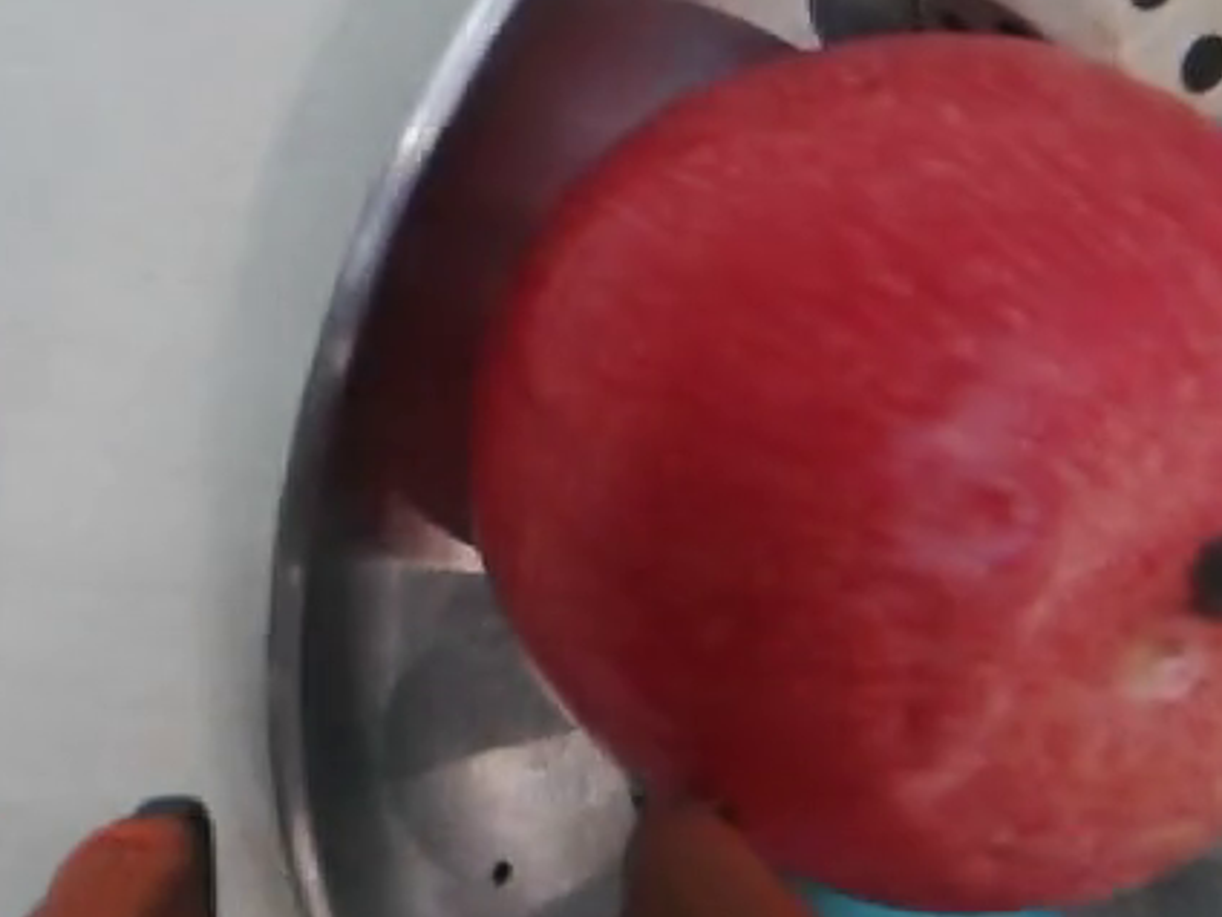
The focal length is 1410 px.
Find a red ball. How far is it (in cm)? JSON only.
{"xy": [912, 448], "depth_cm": 10.6}
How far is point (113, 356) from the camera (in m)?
0.15
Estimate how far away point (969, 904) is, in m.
0.12
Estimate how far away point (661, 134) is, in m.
0.12
